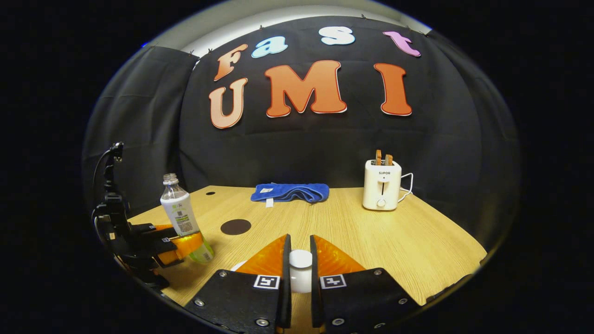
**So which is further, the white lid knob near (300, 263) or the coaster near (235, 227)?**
The coaster.

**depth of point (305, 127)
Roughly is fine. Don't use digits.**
Sixty-six centimetres.

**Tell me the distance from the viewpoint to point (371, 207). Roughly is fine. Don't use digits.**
Forty-five centimetres.

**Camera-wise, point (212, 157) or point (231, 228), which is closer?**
Point (231, 228).

